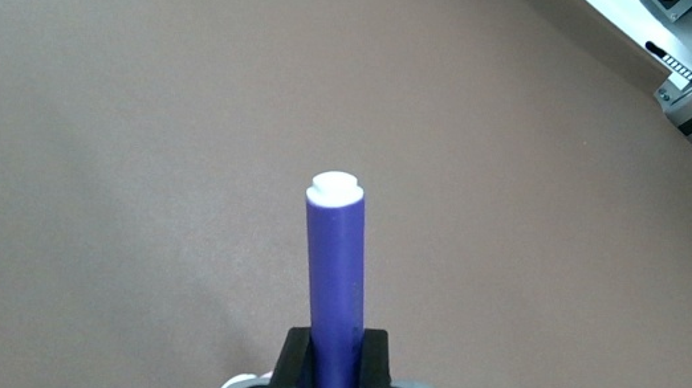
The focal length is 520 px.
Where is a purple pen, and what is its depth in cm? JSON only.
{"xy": [333, 197], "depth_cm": 13.4}
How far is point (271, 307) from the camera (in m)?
0.28
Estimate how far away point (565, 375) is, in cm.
29.9
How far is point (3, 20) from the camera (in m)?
0.31
